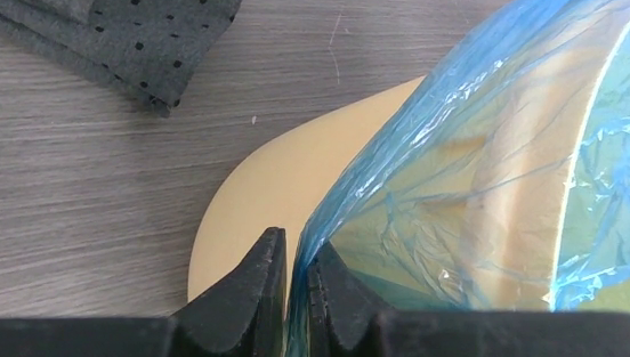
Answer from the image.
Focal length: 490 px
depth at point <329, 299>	3.5 in
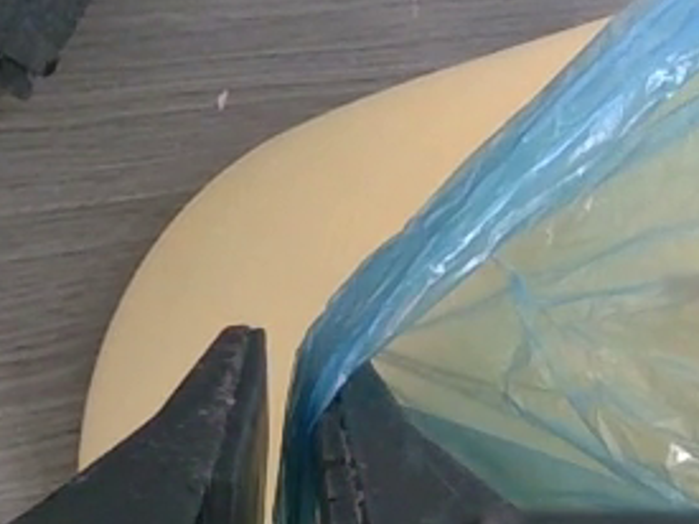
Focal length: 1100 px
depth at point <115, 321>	11.5 in
